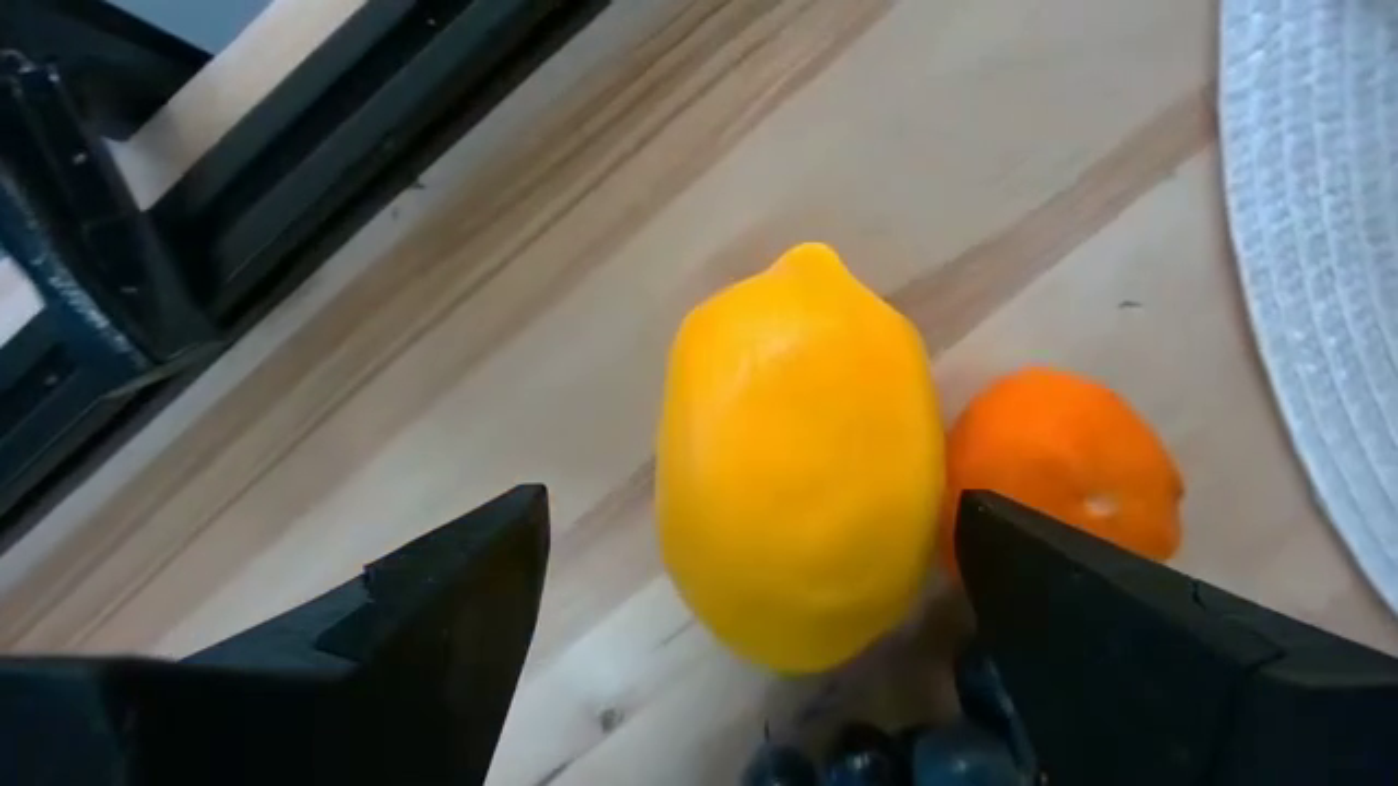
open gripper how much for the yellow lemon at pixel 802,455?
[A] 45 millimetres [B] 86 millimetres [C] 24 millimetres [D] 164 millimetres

[A]

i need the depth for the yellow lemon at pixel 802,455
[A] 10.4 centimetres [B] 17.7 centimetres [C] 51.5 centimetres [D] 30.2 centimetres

[A]

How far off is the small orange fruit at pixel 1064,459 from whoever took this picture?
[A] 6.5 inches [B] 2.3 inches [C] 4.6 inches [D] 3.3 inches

[C]

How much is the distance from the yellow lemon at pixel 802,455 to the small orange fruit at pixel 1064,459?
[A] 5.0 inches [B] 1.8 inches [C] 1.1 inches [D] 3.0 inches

[B]

